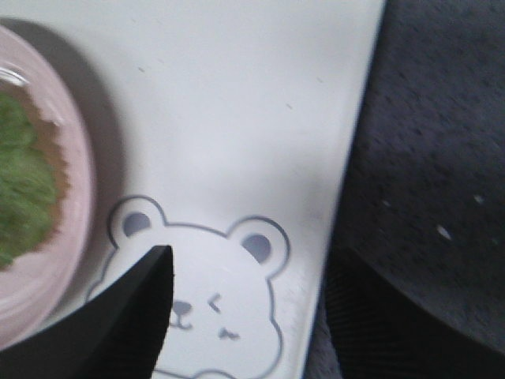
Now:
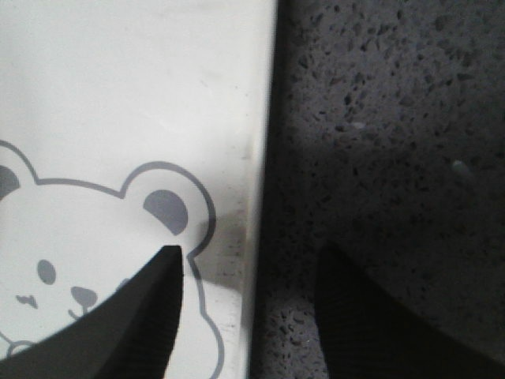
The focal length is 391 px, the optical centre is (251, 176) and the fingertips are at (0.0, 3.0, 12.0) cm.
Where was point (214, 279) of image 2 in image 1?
[283, 296]
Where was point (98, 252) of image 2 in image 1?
[201, 276]
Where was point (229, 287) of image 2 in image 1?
[294, 302]
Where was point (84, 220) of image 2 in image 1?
[195, 253]
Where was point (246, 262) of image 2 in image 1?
[308, 284]
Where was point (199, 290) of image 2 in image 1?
[270, 303]
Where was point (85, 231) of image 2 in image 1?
[195, 261]
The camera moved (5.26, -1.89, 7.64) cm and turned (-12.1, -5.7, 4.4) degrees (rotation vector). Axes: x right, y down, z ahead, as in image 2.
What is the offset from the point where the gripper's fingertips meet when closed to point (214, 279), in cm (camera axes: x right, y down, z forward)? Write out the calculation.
Match in image 1: (283, 296)
Lens distortion: small
With the camera's turn undone = (283, 296) rotated by (12.1, 5.7, -4.4) degrees = (326, 207)
Shift in x = 326 - 214 = 112 px
Pixels from centre = 326 - 251 = 75 px
Depth = (focal length · move right - pixels from centre · move ahead) / shift = (391 · 5.26 - 75 · 7.64) / 112 = (2056.66 - 573) / 112 = 1483.66 / 112 = 13.2 cm
Right of the camera = (x - centre x) · depth / focal length = (214 - 251) · 13.2 / 391 = -1.2 cm
Down from the camera = (y - centre y) · depth / focal length = (279 - 176) · 13.2 / 391 = 3.5 cm
Offset = (right, down, depth) - fingertips = (-1.2, 3.5, 13.2) - (0.0, 3.0, 12.0) = (-1.2, 0.5, 1.2) cm
If I closed now, would that point be between the fingertips? maybe
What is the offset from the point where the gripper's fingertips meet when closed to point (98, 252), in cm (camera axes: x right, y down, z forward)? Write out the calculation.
Match in image 1: (201, 276)
Lens distortion: small
With the camera's turn undone = (201, 276) rotated by (12.1, 5.7, -4.4) degrees = (246, 193)
Shift in x = 246 - 98 = 148 px
Pixels from centre = 246 - 251 = -5 px
Depth = (focal length · move right - pixels from centre · move ahead) / shift = (391 · 5.26 - (-5) · 7.64) / 148 = (2056.66 - (-38.2)) / 148 = 2094.86 / 148 = 14.2 cm
Right of the camera = (x - centre x) · depth / focal length = (98 - 251) · 14.2 / 391 = -5.6 cm
Down from the camera = (y - centre y) · depth / focal length = (252 - 176) · 14.2 / 391 = 2.8 cm
Offset = (right, down, depth) - fingertips = (-5.6, 2.8, 14.2) - (0.0, 3.0, 12.0) = (-5.6, -0.2, 2.2) cm
If I closed now, would that point be between the fingertips? no
